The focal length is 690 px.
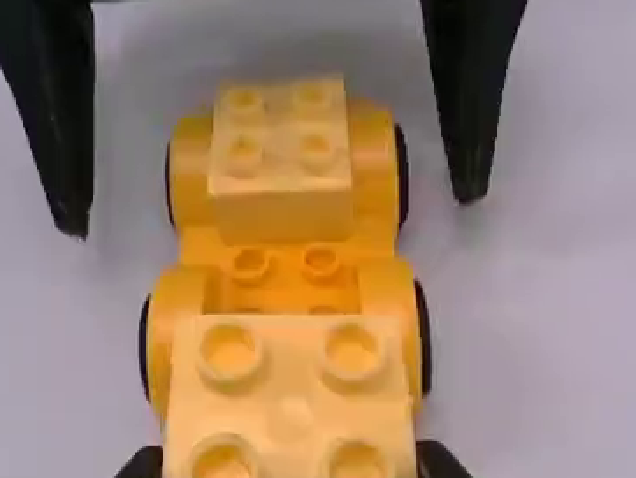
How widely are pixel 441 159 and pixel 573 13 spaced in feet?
0.27

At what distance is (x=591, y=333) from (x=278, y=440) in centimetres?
10.9

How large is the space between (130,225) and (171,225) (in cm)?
1.2

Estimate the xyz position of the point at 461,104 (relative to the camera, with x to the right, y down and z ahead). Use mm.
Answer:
(33, -32, 163)

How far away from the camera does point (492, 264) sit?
7.17 inches

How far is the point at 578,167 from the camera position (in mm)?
200

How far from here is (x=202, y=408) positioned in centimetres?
9.0

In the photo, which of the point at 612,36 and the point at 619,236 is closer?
the point at 619,236

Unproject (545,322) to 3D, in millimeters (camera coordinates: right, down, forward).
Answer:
(56, 21, 172)

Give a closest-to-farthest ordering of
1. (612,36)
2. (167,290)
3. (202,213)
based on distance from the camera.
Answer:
(167,290) → (202,213) → (612,36)

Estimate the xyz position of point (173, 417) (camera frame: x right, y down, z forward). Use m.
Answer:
(-0.019, 0.023, 0.089)

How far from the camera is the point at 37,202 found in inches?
7.87

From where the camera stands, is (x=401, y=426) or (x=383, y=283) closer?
(x=401, y=426)

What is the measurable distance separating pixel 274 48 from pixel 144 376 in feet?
0.43

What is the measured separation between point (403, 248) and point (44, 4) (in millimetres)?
106

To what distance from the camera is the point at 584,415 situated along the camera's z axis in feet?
0.52

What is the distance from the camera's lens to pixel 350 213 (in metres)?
0.15

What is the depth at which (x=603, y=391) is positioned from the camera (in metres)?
0.16

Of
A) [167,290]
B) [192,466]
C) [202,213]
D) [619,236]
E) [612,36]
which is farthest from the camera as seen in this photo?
[612,36]

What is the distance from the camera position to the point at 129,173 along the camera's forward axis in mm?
205

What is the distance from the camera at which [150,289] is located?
0.18m

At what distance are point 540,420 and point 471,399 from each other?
0.051 ft

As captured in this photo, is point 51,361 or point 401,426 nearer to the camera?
point 401,426
